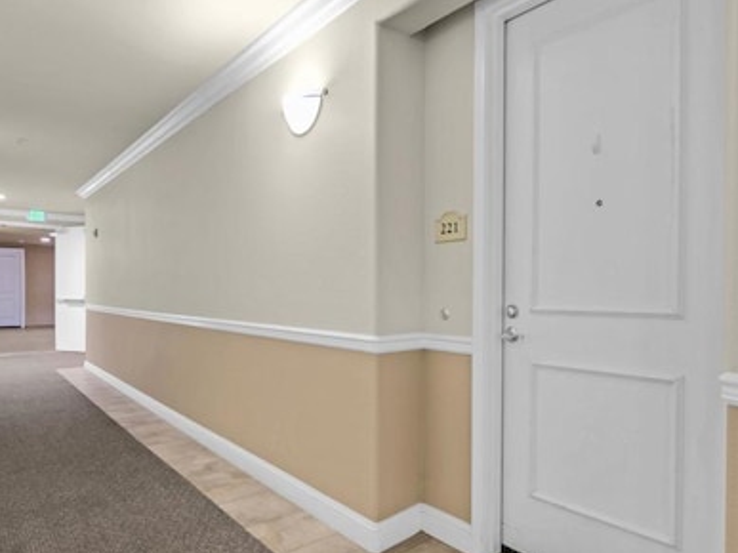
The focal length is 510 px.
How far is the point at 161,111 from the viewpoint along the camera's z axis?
13.4ft

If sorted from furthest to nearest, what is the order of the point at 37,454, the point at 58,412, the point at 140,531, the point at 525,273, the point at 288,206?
the point at 58,412
the point at 37,454
the point at 288,206
the point at 140,531
the point at 525,273

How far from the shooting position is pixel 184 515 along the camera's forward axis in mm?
2507

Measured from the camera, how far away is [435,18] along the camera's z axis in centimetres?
219

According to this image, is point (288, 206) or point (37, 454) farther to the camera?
point (37, 454)

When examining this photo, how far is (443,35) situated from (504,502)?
2035 millimetres

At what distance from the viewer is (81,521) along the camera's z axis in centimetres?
246

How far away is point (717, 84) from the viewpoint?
149 cm

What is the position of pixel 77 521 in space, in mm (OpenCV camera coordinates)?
(-1378, 1169, 2458)

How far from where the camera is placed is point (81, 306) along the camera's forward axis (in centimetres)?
899

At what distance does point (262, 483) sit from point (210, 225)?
176 cm

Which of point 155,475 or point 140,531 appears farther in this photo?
point 155,475

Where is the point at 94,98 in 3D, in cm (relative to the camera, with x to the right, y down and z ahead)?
(-196, -127, 386)

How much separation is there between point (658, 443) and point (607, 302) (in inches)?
19.2

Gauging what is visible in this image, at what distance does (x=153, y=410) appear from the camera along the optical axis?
4.57 m

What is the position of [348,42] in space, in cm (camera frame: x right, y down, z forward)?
(-9, -106, 241)

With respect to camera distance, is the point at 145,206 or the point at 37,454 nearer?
the point at 37,454

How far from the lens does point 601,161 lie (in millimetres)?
1773

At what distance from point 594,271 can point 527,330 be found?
358 millimetres

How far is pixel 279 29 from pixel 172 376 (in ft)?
9.19

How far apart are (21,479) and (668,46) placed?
3.77 m

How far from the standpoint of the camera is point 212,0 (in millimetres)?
2577

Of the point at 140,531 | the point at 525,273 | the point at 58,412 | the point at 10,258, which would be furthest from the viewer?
the point at 10,258
